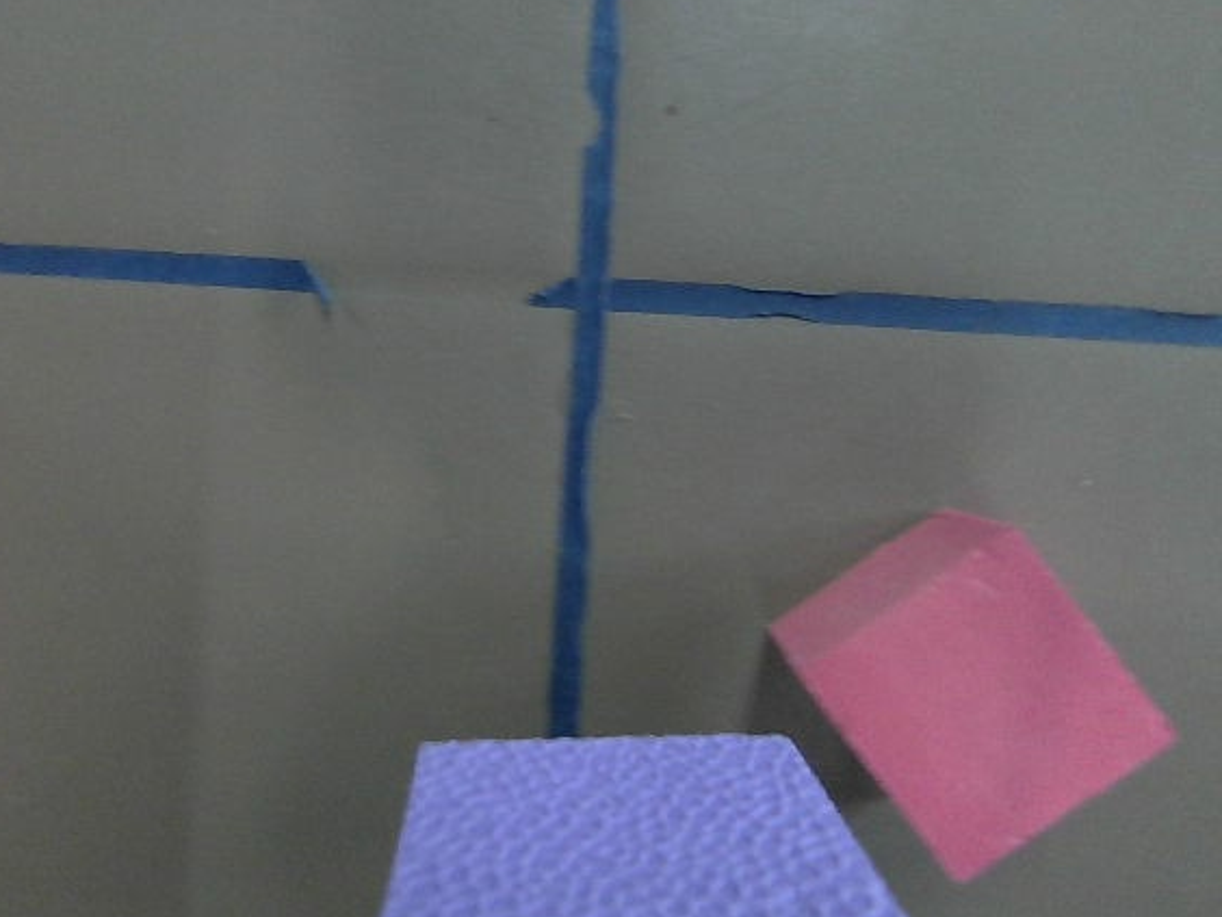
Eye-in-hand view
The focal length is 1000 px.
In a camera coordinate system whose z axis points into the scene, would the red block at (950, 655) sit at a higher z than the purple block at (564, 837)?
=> yes
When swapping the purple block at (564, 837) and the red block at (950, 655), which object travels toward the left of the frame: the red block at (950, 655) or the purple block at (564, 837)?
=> the red block
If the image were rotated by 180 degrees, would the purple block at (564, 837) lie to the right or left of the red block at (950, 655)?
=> right
